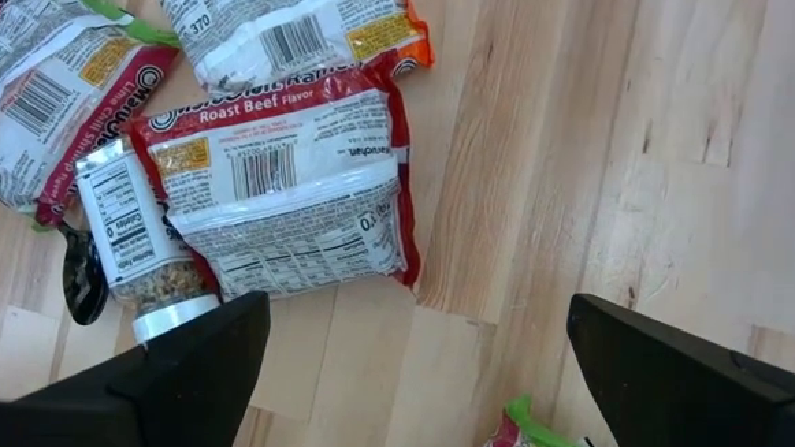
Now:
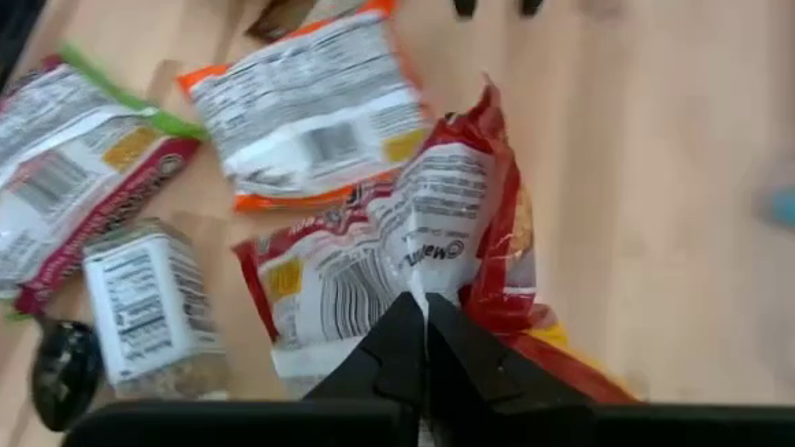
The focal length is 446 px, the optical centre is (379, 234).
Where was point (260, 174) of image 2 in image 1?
[226, 81]
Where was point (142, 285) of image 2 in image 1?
[125, 199]
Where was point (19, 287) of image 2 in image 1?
[36, 202]
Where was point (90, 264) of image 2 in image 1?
[82, 180]
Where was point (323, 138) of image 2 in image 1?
[285, 36]
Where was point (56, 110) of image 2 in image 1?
[35, 26]
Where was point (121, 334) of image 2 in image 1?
[112, 244]
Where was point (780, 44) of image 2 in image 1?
out of view
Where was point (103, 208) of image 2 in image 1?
[92, 125]
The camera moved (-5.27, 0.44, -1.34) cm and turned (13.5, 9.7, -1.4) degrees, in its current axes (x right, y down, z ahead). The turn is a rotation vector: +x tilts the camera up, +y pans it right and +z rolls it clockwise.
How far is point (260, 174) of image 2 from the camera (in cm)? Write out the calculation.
Match in image 1: (226, 81)
Lens distortion: small
Without the rotation = (226, 81) rotated by (-13.5, -9.7, 1.4) degrees = (149, 180)
Parallax in x = 149 - 260 = -111 px
Pixels from centre = 149 - 379 = -230 px
Depth = (focal length * move right - pixels from centre * move ahead) / parallax = (446 * (-5.27) - (-230) * (-1.34)) / (-111) = (-2350.42 - 308.2) / (-111) = -2658.62 / (-111) = 24.0 cm
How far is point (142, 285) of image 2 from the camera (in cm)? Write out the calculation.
Match in image 1: (125, 199)
Lens distortion: small
Without the rotation = (125, 199) rotated by (-13.5, -9.7, 1.4) degrees = (10, 299)
Parallax in x = 10 - 142 = -132 px
Pixels from centre = 10 - 379 = -369 px
Depth = (focal length * move right - pixels from centre * move ahead) / parallax = (446 * (-5.27) - (-369) * (-1.34)) / (-132) = (-2350.42 - 494.46) / (-132) = -2844.88 / (-132) = 21.6 cm
